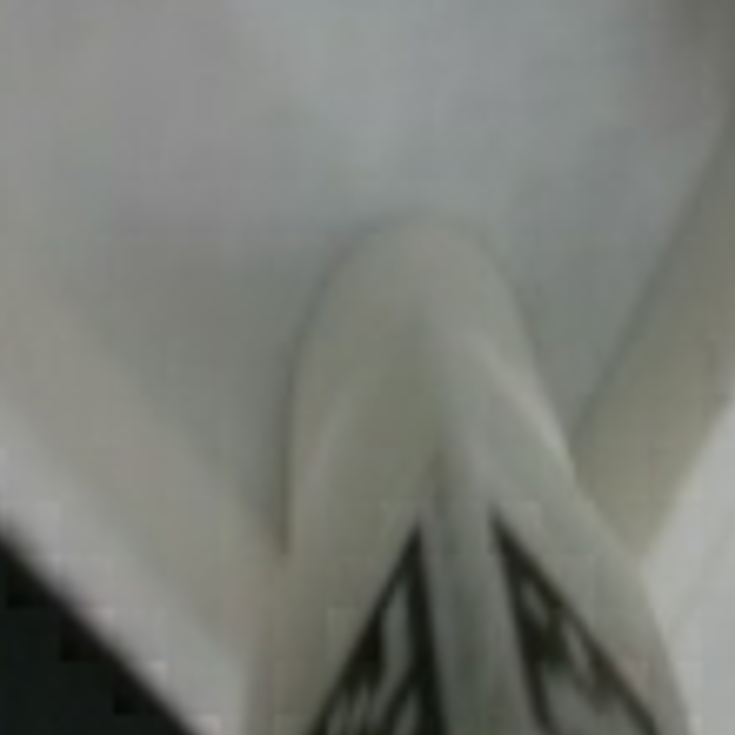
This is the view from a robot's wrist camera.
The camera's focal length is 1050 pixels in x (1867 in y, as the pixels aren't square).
<question>Is it the spot at pixel <704, 70> or the spot at pixel <390, 397> that's closer to the camera? Tell me briefly.</question>
<answer>The spot at pixel <390, 397>, I think.</answer>
<question>When you look at this photo, can you tell me which of the two, the spot at pixel <357, 564> or the spot at pixel <731, 217>, is positioned farther away from the camera that took it? Tell me briefly.</question>
<answer>The spot at pixel <731, 217>, I'd say.</answer>
<question>Tell me the distance from the viewpoint to the spot at pixel <63, 350>. Roughly is fine. Tell me briefly.</question>
<answer>It's 0.13 metres away.</answer>
